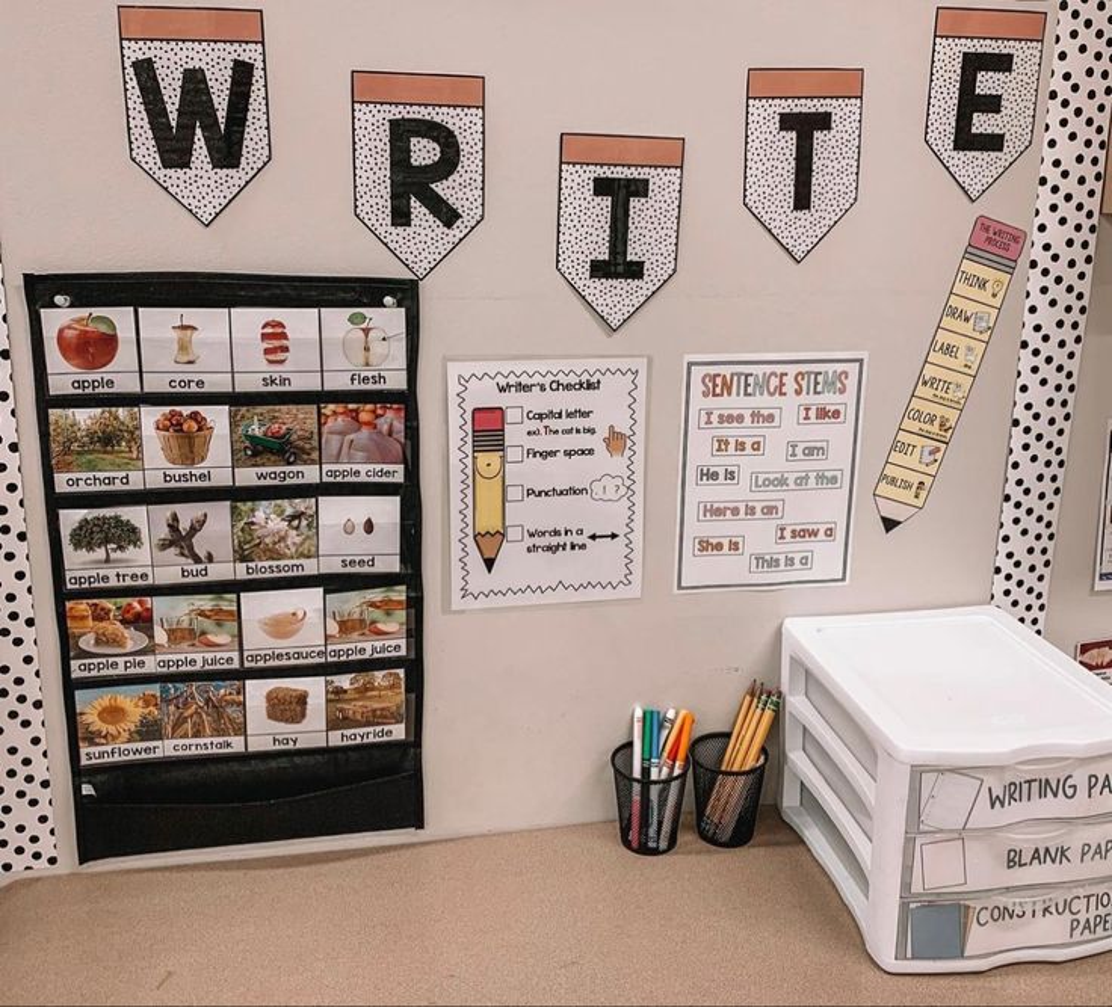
[request] The cup of markers at (651, 779) length? A rough figure will do. Tell me briefly.
[reply] 15 centimeters end to end.
[request] Any idea how wide the black wire mesh cup at (647, 806) is? A rough figure will do. Answer in a sentence.
[reply] That'd be about 7 centimeters.
[request] For my lab report, what is the width of the cup of pencils at (733, 772)? A rough figure will do. Tell me briefly.
[reply] Approximately 8 centimeters.
